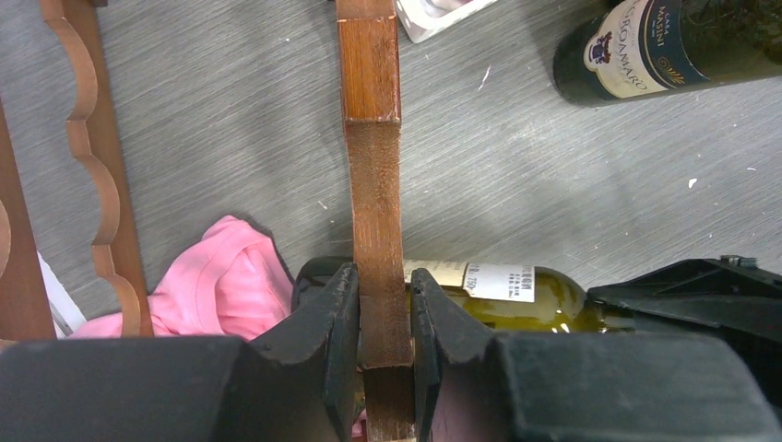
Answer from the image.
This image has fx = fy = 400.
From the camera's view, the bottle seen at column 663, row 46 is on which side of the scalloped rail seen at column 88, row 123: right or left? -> Right
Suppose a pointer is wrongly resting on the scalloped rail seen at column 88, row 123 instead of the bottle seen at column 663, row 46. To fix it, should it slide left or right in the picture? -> Right
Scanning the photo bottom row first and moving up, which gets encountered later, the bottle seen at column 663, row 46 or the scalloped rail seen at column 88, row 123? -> The bottle
